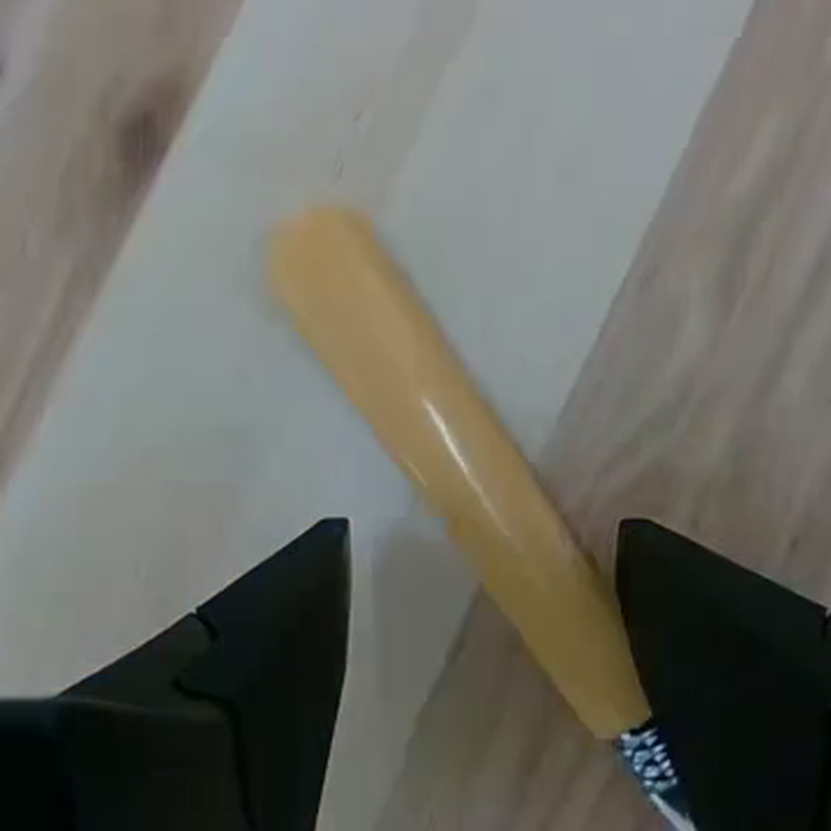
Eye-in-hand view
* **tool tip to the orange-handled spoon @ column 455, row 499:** 0.4 inches
